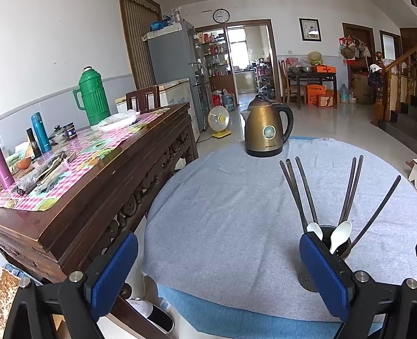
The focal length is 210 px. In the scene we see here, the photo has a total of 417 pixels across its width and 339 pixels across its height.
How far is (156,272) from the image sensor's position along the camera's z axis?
0.39 metres

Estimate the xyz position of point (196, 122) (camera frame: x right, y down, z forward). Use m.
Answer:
(-0.175, -0.666, 2.893)

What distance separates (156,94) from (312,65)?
12.296 ft

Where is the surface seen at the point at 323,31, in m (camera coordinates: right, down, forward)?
(2.592, -3.211, 3.384)

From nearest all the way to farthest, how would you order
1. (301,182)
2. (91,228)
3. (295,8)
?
1. (91,228)
2. (301,182)
3. (295,8)

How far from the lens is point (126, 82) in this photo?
2191mm

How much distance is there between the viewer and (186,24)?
2564 millimetres

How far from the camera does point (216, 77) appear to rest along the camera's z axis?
431.5cm

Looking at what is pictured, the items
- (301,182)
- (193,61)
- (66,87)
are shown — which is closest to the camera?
(301,182)

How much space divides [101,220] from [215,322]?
318 mm

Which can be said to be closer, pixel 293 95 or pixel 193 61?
pixel 193 61

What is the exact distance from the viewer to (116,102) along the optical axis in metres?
1.81

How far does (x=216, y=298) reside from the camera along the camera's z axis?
320 millimetres

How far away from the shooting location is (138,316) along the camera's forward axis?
46.6 cm

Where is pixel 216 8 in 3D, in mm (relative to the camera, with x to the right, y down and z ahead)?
(118, -3628, 3551)

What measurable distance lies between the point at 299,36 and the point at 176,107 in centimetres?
434.1

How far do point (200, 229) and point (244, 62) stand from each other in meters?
4.83

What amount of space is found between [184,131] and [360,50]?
17.093 feet

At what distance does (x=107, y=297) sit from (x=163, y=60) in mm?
3230

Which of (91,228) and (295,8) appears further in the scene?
(295,8)

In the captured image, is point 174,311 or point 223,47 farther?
point 223,47

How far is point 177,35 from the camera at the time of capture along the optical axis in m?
2.52

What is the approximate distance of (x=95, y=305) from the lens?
6.1cm
